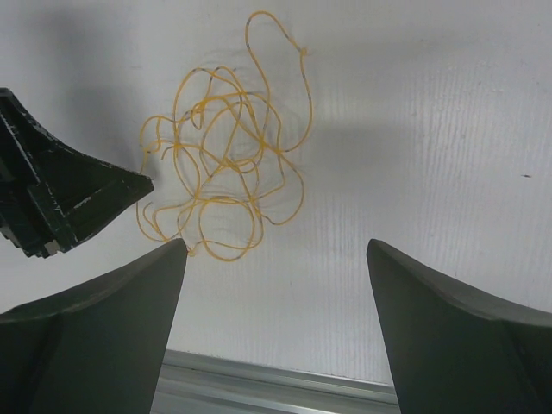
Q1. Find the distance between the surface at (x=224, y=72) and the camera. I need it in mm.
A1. Depth: 265 mm.

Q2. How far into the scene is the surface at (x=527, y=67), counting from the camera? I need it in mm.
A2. That's 212 mm.

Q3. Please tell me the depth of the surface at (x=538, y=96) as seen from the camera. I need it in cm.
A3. It's 21.3 cm away.

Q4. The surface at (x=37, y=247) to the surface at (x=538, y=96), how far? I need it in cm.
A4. 32.5 cm or so.

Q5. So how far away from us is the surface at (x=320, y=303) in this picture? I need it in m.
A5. Depth: 0.294 m.

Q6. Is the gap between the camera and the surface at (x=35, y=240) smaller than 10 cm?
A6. no

